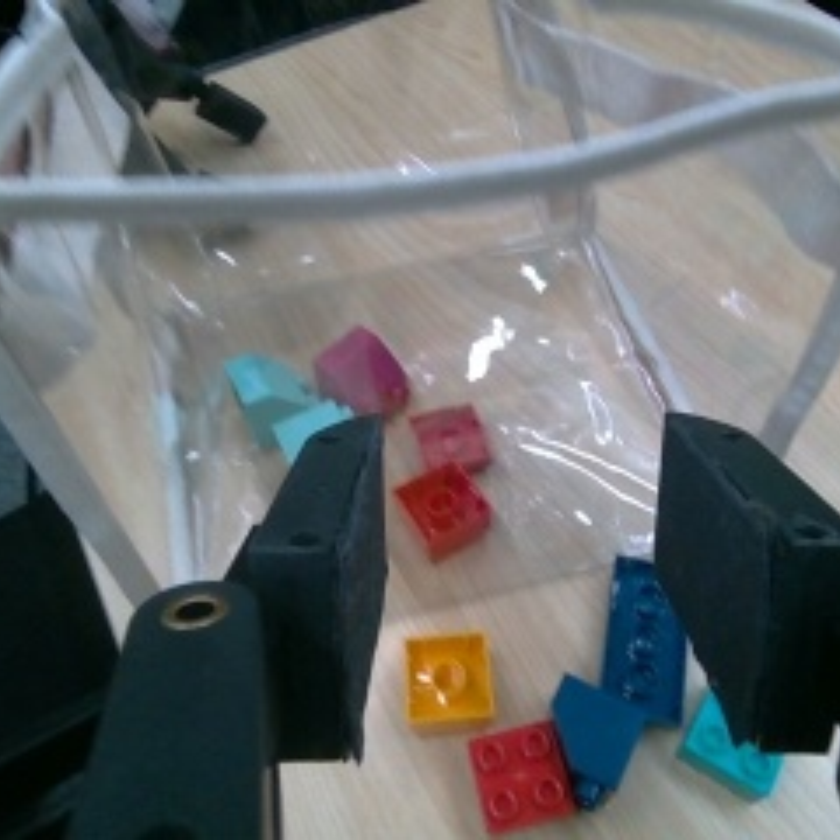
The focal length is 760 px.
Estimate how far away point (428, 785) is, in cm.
28.0
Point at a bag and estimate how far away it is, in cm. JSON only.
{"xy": [589, 225], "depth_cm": 44.1}
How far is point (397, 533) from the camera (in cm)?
33.6
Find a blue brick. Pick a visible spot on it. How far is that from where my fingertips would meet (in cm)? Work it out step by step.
Where the fingertips would meet: pixel (521, 464), depth: about 11.2 cm
Blue brick: pixel (645, 656), depth: about 29.3 cm
Ahead = object depth - fingertip depth = 29.3 - 11.2 = 18.1 cm
Right of the fingertips: about 6.2 cm
Down from the fingertips: about 8.5 cm
Straight-line distance = sqrt(ahead^2 + right^2 + down^2) = sqrt(18.1^2 + 6.2^2 + 8.5^2) = 20.9 cm
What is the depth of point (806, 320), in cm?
39.7
